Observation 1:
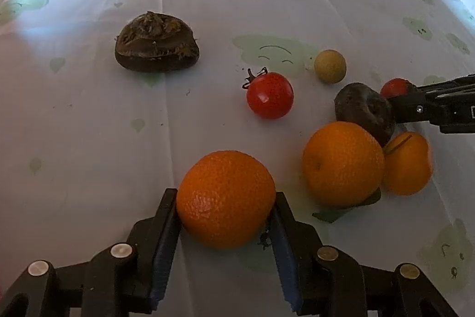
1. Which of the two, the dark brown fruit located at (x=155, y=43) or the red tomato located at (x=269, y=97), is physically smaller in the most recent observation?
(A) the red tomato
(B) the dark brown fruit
(A) the red tomato
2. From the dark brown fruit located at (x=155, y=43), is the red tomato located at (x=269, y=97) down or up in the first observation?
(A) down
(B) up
(A) down
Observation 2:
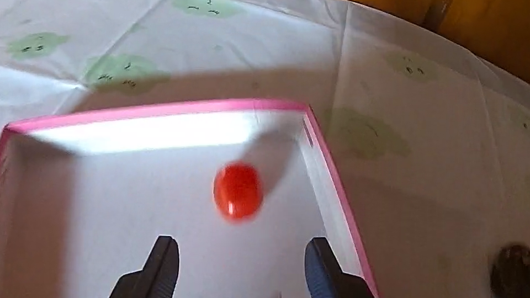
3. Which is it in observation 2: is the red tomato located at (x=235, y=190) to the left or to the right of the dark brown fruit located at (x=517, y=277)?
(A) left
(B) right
(A) left
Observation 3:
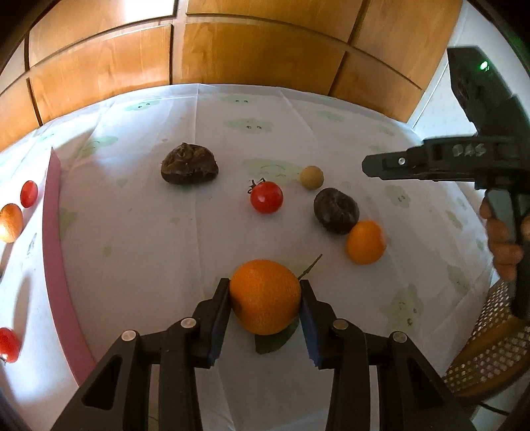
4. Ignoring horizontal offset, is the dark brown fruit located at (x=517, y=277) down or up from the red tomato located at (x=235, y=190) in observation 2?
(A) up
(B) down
(B) down
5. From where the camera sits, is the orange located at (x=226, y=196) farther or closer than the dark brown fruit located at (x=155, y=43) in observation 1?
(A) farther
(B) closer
(B) closer
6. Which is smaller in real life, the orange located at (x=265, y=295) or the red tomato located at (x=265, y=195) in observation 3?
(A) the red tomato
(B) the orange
(A) the red tomato
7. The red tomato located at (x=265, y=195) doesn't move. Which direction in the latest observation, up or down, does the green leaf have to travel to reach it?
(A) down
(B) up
(B) up
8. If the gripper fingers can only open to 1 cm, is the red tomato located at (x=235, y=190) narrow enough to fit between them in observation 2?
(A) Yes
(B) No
(B) No
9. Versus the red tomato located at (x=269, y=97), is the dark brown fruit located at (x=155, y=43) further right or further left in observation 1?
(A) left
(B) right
(A) left
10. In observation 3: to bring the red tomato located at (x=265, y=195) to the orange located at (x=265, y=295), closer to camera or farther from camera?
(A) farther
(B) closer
(B) closer
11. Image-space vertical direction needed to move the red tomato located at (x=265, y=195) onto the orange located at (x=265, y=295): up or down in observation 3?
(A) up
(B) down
(B) down
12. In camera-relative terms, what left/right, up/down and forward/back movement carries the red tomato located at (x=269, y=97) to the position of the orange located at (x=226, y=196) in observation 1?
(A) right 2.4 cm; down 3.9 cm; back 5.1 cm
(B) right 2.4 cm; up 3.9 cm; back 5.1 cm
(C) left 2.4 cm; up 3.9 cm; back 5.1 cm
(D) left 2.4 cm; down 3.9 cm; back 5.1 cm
(D) left 2.4 cm; down 3.9 cm; back 5.1 cm
